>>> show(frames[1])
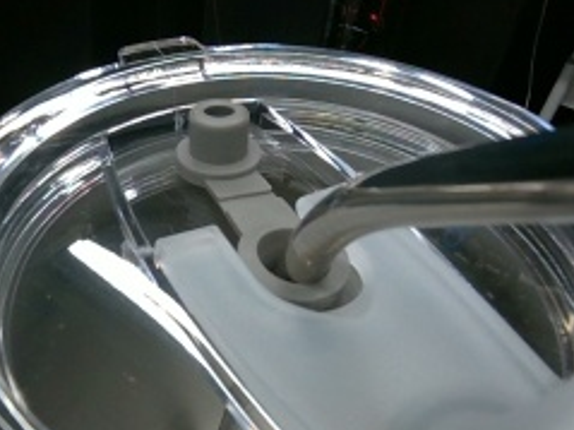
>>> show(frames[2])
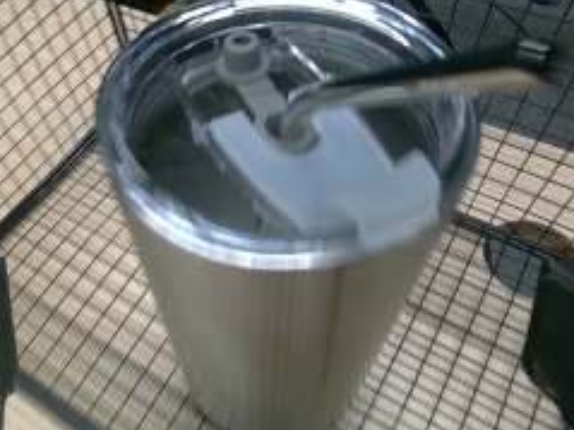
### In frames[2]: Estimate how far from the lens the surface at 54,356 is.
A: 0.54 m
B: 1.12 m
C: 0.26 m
C: 0.26 m

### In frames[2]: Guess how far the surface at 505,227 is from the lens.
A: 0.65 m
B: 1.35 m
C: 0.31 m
C: 0.31 m

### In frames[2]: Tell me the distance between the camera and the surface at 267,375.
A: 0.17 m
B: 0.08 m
A: 0.17 m

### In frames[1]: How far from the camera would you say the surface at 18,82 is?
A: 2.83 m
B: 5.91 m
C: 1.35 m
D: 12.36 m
C: 1.35 m

